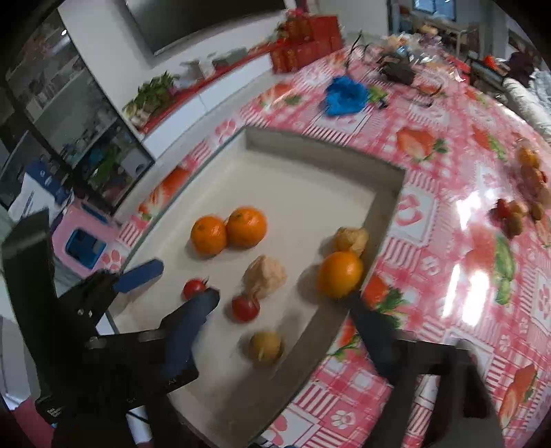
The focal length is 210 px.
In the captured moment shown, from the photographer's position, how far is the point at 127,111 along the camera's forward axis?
102.2 cm

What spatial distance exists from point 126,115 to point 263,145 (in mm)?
1473

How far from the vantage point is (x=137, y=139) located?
3.533 ft

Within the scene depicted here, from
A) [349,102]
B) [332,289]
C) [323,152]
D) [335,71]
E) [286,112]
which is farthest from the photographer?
[335,71]

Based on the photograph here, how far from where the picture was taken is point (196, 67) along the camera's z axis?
1212mm

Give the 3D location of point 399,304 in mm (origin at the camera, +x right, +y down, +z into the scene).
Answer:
(101, 57, 148)

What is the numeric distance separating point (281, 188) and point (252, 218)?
0.216ft

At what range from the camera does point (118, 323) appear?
0.610 ft

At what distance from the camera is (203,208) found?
0.241m

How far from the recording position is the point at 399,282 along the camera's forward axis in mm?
157

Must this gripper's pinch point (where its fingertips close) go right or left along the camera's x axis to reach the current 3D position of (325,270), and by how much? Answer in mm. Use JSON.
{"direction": "right", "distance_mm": 33}

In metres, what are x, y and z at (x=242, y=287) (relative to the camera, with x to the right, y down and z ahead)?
(-0.031, 0.046, 0.182)

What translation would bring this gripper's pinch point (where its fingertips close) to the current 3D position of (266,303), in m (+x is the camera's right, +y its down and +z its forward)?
(-0.010, 0.020, 0.042)

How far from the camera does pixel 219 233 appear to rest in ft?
0.606

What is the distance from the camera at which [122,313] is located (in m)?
0.194

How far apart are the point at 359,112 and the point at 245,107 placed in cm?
17.9

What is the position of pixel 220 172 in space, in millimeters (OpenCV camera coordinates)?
(-73, -81, 258)

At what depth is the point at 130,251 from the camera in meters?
0.225

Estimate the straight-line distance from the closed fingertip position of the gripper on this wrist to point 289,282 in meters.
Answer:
0.048

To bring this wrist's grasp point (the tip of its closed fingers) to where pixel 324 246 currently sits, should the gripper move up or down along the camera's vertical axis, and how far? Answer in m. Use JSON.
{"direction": "up", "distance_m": 0.027}

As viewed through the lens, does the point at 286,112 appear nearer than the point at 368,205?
No

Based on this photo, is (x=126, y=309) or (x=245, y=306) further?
(x=126, y=309)

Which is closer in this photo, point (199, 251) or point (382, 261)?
point (382, 261)

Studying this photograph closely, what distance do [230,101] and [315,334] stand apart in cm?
184.4

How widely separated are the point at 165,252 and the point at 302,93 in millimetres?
350

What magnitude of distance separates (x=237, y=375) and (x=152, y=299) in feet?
0.401

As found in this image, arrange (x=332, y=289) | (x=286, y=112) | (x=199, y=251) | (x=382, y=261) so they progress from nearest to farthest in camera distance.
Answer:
1. (x=332, y=289)
2. (x=382, y=261)
3. (x=199, y=251)
4. (x=286, y=112)
